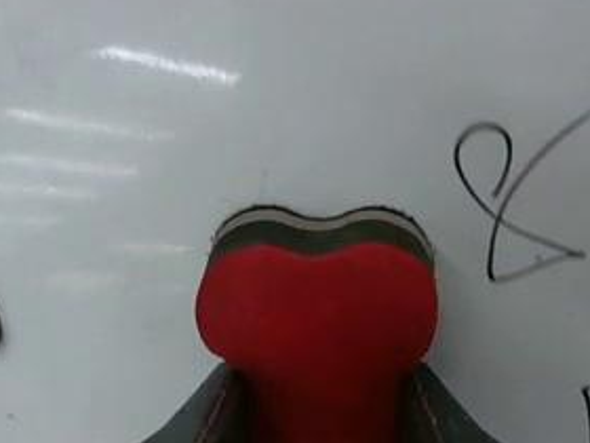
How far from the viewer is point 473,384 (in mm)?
148

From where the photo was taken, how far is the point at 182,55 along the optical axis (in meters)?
0.127

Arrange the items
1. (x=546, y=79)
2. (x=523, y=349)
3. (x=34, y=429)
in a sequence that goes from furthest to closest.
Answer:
(x=34, y=429)
(x=523, y=349)
(x=546, y=79)

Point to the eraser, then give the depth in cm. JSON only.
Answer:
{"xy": [317, 332], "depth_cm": 13.3}

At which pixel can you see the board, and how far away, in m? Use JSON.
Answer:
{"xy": [138, 68], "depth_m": 0.129}

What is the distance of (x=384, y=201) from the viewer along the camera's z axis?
0.135 metres

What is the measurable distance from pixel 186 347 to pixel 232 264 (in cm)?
2.9

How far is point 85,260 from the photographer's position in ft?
0.476

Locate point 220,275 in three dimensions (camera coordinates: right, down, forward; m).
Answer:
(-0.012, 0.009, 0.131)

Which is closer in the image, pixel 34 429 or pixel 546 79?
pixel 546 79

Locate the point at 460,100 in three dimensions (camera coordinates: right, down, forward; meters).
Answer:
(0.025, -0.018, 0.125)

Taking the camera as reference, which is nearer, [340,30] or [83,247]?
[340,30]

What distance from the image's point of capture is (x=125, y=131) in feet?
0.438

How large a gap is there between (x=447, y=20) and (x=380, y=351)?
0.172 ft

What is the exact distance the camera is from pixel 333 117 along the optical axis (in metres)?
0.129

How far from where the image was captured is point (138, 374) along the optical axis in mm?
155

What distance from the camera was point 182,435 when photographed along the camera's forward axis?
10.6 cm

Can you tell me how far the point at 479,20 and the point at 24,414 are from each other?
113mm
